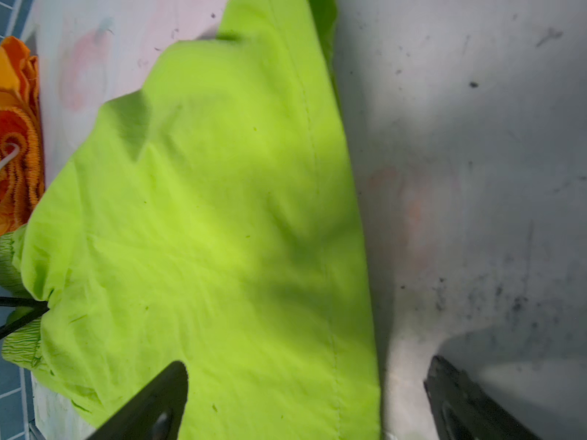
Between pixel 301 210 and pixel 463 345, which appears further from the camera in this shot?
pixel 301 210

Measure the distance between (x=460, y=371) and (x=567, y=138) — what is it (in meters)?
0.077

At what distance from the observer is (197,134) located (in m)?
0.143

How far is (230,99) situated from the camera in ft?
0.422

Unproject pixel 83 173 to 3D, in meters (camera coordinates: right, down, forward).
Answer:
(-0.184, -0.038, 0.226)

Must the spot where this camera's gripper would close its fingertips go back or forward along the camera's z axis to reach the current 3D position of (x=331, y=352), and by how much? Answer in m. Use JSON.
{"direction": "forward", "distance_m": 0.019}

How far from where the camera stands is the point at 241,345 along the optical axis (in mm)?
138

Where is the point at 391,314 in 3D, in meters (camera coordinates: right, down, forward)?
(0.041, 0.037, 0.102)

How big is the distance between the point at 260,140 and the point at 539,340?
0.422ft

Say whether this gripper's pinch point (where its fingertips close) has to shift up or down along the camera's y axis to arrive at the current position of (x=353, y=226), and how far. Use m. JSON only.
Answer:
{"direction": "up", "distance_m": 0.050}

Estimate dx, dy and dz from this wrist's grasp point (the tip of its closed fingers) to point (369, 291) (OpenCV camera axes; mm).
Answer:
(31, -24, 14)

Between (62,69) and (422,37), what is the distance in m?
0.463

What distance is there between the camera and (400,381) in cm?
10.0

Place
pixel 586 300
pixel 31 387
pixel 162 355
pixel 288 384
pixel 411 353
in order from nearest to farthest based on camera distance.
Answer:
pixel 586 300 → pixel 411 353 → pixel 288 384 → pixel 162 355 → pixel 31 387

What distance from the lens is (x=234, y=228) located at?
0.433 ft

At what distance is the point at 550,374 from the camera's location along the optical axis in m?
0.074

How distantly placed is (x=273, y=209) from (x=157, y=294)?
123 mm

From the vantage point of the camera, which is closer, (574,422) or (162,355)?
(574,422)

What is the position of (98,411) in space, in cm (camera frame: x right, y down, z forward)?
(-18.7, 17.3, 24.0)

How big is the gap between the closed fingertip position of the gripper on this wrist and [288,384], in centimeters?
4.1

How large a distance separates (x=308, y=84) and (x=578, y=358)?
0.128m

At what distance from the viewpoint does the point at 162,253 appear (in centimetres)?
17.4

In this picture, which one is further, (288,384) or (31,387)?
(31,387)

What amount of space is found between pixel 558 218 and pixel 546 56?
0.155 feet

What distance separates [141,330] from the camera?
19.7 cm

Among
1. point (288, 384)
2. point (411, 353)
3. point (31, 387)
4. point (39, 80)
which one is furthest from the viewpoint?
point (31, 387)

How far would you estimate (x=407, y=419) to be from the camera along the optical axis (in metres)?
0.099
